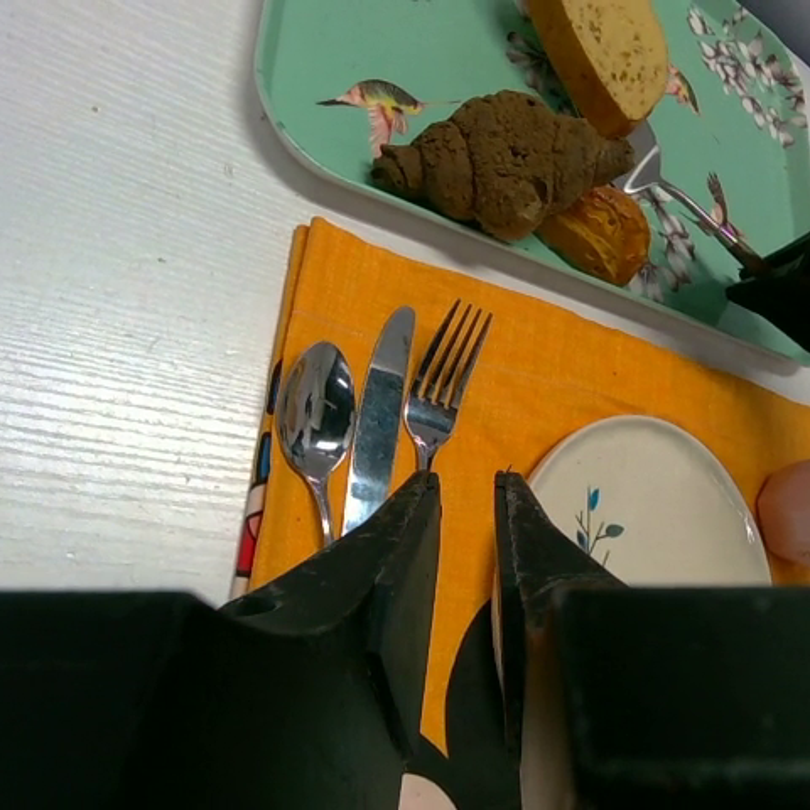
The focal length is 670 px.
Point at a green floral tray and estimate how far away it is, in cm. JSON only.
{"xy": [355, 75], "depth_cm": 31.7}
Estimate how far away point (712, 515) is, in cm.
39.7
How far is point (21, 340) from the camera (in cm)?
22.0
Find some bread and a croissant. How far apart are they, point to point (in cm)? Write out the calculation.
Bread: pixel (606, 46), depth ≈ 37.2 cm
Croissant: pixel (508, 161), depth ≈ 30.2 cm
Difference across the image ≈ 10.9 cm
Depth difference = 37.2 - 30.2 = 7.0 cm
Total distance = √(difference across the image² + depth difference²) = √(10.9² + 7.0²) = 13.0 cm
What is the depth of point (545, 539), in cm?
9.9
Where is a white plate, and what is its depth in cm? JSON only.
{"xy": [631, 488], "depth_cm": 36.3}
